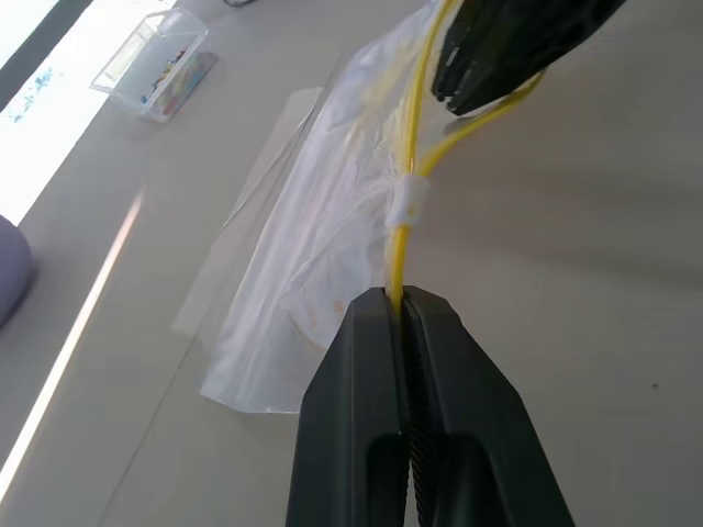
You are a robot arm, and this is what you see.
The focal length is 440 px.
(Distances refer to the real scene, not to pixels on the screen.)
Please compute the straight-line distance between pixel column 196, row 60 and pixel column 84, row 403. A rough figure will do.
approx. 32 centimetres
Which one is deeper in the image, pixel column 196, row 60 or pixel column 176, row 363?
pixel column 196, row 60
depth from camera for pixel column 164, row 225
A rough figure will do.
approx. 31 centimetres
